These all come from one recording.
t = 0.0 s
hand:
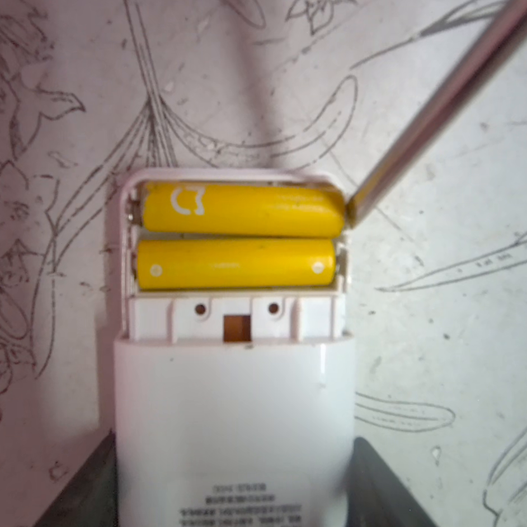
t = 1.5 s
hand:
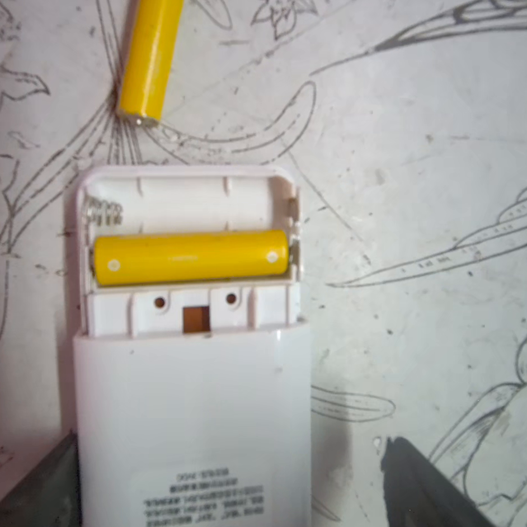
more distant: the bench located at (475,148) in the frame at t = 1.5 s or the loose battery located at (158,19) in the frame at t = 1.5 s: The bench.
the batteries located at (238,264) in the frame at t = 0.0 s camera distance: 8.1 cm.
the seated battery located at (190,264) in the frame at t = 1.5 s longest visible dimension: 4.4 cm.
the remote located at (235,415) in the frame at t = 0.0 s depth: 7.8 cm.
